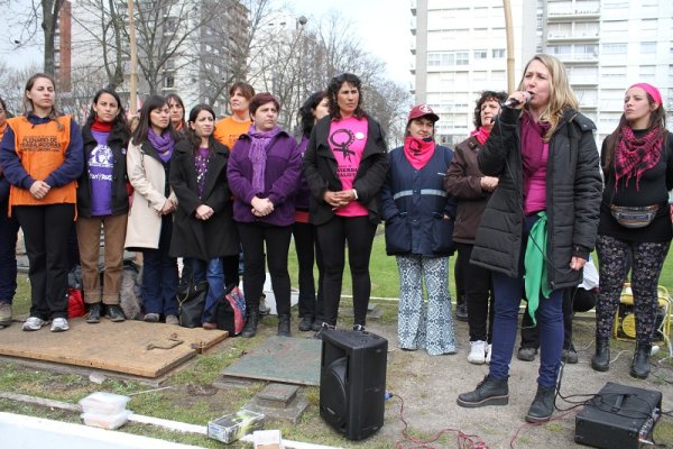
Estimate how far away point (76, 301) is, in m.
5.473
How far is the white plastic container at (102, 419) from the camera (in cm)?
328.5
